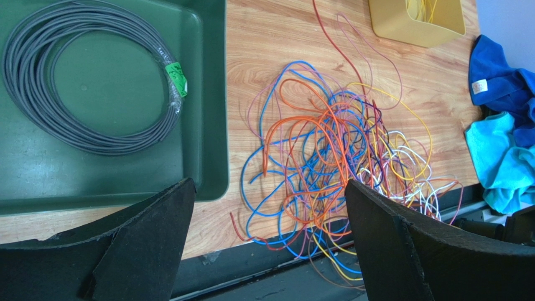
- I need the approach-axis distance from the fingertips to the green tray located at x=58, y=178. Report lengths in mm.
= 32
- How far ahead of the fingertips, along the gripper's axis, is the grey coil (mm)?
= 130
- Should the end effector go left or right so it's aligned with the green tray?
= left
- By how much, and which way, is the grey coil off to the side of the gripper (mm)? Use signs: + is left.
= 158
